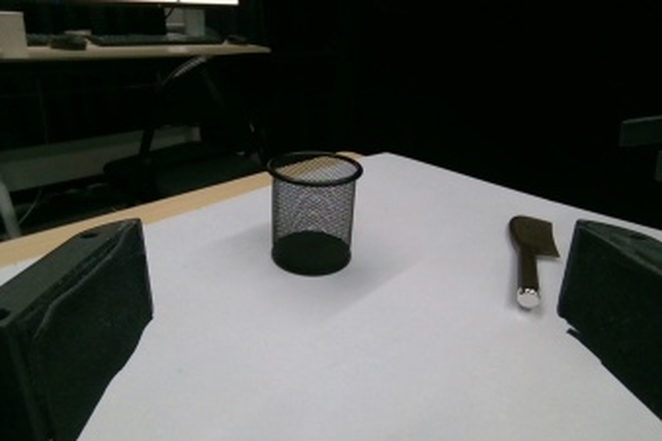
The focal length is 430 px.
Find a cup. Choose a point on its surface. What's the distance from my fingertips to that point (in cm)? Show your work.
Where the fingertips would meet: at (364, 262), depth ≈ 11.4 cm
Cup: at (321, 244), depth ≈ 40.1 cm
Ahead = object depth − fingertip depth = 40.1 − 11.4 = 28.7 cm
Right of the fingertips ≈ -1.6 cm
Down from the fingertips ≈ 0.2 cm
Total distance = √(ahead² + right² + down²) = √(28.7² + (-1.6)² + 0.2²) = 28.7 cm
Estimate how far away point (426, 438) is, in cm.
26.1
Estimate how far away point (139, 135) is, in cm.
168.9
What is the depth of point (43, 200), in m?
1.922
